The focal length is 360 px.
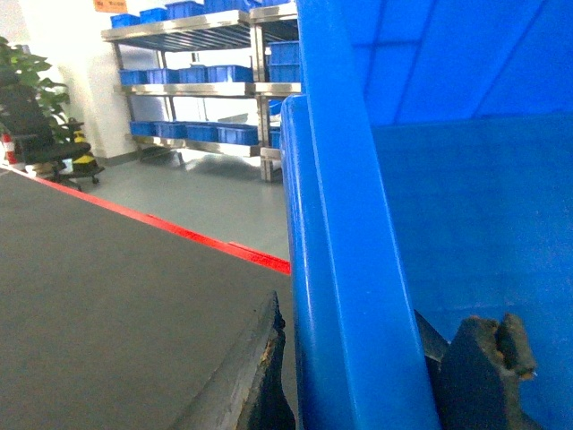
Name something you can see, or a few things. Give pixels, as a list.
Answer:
- shelf (192, 89)

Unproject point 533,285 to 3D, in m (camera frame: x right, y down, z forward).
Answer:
(0.153, 0.041, 0.231)

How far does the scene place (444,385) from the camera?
62 millimetres

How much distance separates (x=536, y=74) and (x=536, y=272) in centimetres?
13.0

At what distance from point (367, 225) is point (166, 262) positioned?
0.602 meters

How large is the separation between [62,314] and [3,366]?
96 mm

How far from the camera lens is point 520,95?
259mm

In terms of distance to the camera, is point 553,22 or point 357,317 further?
point 553,22

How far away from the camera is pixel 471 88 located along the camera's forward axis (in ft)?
0.821

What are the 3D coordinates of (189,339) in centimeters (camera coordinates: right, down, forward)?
(-13.1, 14.5, 44.5)

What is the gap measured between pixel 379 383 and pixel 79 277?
0.656 meters

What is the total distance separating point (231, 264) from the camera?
0.605 metres

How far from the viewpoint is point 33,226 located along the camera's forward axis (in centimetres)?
80.9

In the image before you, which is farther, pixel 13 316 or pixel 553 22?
pixel 13 316

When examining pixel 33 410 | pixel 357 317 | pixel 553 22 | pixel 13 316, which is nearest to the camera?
pixel 357 317

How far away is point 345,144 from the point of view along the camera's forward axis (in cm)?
8.9

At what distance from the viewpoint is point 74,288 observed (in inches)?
22.34

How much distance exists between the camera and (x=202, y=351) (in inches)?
16.73
